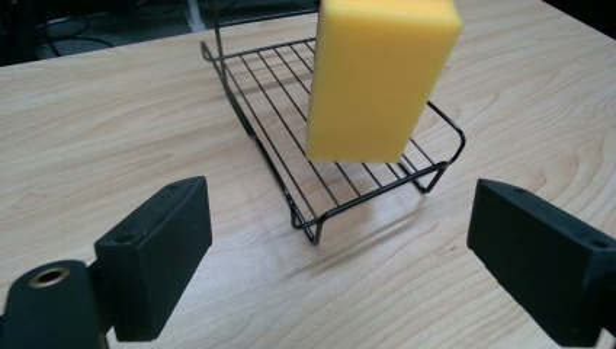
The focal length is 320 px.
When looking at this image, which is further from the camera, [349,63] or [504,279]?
[349,63]

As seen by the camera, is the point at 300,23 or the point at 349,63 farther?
the point at 300,23

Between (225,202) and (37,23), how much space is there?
1756 millimetres

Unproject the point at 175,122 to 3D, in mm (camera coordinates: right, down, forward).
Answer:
(-122, -48, 288)

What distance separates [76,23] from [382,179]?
1804 millimetres

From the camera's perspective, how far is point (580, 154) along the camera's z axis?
30.9 centimetres

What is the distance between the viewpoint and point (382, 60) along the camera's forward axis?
166 millimetres

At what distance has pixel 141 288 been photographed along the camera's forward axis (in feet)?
0.213

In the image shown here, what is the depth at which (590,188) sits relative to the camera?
11.19 inches

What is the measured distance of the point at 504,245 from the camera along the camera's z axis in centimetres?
8.3

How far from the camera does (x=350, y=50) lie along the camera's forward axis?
160 millimetres

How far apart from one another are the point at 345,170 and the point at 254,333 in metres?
0.145

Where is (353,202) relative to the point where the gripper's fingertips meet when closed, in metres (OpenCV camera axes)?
(0.019, 0.010, 0.087)

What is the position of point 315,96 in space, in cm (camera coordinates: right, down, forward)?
(0.5, -4.6, 18.5)

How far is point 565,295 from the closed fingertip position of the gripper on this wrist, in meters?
0.068

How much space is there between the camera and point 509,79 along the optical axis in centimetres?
37.6

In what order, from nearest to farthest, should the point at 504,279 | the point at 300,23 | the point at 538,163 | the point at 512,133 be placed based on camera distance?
the point at 504,279, the point at 538,163, the point at 512,133, the point at 300,23

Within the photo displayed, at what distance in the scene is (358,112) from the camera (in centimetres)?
19.3

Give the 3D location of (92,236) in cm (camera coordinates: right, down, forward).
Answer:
(-15.1, 4.3, 21.9)

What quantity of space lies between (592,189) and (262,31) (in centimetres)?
38.3

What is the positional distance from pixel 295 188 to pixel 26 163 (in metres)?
0.215

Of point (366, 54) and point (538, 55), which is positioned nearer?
point (366, 54)

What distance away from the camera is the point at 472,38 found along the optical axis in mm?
425

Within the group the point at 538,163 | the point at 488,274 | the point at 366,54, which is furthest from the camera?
the point at 538,163

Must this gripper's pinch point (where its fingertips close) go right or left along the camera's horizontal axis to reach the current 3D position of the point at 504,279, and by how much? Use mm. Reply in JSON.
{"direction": "right", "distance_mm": 43}

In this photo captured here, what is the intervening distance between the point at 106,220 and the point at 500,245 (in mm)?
244

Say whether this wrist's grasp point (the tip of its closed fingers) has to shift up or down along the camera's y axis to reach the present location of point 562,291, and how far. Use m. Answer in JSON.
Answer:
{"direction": "down", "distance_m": 0.017}
